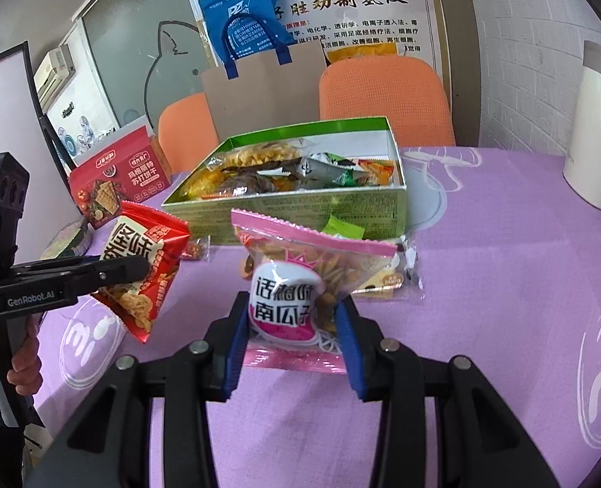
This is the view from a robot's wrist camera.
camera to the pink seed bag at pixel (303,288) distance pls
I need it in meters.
0.098 meters

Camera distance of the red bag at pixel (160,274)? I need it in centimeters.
16.3 centimeters

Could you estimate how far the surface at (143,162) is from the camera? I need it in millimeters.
435 millimeters

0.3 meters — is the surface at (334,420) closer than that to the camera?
Yes

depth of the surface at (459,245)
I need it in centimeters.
21.9 centimeters

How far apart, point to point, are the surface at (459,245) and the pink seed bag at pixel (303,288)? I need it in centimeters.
20.1 centimeters

